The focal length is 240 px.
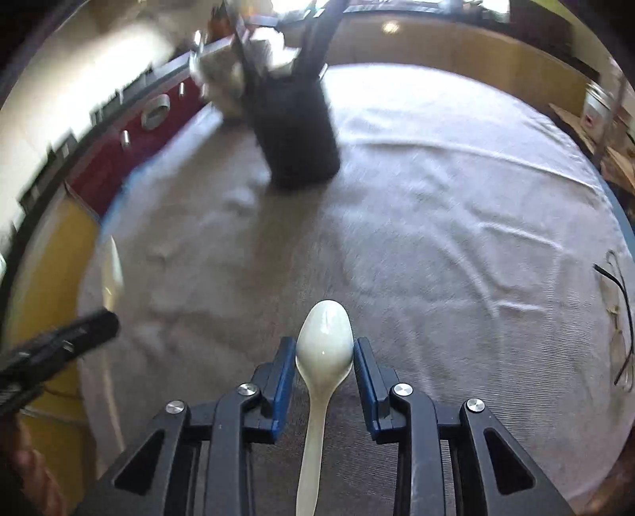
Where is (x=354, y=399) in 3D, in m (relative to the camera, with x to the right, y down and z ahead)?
(0.020, 0.072, 0.133)

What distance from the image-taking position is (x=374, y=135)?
9.49 inches

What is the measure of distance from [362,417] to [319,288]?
0.091 meters

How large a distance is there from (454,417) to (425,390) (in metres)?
0.066

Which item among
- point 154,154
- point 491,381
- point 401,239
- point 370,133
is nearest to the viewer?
point 491,381

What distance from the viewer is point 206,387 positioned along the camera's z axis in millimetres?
154

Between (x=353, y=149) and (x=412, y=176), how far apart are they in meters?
0.075

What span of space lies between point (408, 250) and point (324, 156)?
0.116 meters

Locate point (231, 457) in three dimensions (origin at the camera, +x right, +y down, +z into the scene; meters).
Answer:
(-0.024, 0.047, 0.049)

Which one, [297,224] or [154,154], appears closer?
[297,224]

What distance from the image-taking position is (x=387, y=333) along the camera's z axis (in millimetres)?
147

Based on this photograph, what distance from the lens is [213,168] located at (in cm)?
28.5

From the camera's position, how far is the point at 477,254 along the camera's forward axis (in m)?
0.154

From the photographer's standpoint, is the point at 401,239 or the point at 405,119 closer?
the point at 401,239

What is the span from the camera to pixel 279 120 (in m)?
0.156

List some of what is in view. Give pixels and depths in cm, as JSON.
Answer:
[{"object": "white plastic spoon", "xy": [324, 337], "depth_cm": 11.6}, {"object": "holder", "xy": [296, 131], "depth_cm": 16.9}]

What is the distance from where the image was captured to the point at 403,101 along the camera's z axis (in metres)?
0.276

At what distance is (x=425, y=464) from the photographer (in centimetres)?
4.6
